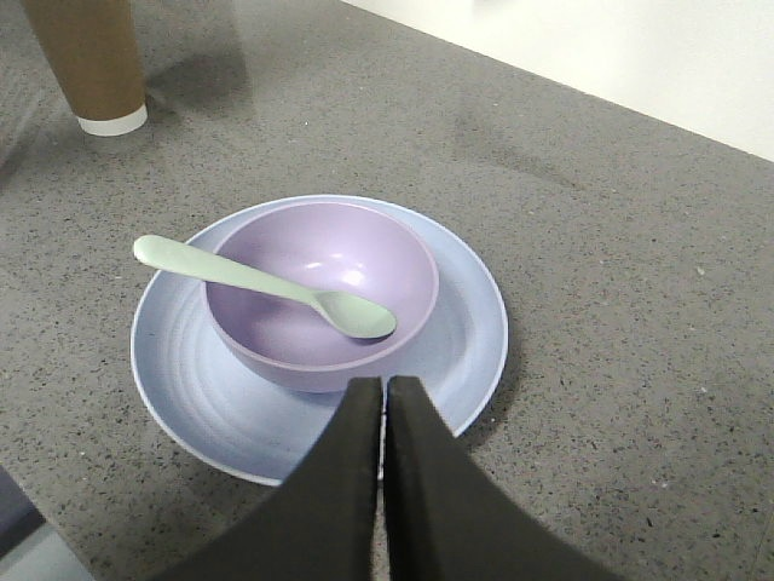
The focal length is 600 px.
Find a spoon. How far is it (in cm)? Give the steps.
Location: (358, 317)
Edges: (134, 242), (393, 329)
Size in pixels = sqrt((393 - 134)**2 + (329 - 242)**2) = 273 px
Real size ~ 15.8 cm
Distance = focal length * real size / size in pixels = 600 * 15.8 / 273 = 34.7 cm
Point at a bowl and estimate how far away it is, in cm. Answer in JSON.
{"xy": [321, 245], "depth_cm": 41.0}
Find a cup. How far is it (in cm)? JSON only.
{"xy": [87, 41], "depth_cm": 48.3}
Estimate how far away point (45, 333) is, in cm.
39.4
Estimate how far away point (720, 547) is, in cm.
31.1
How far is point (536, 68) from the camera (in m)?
0.660
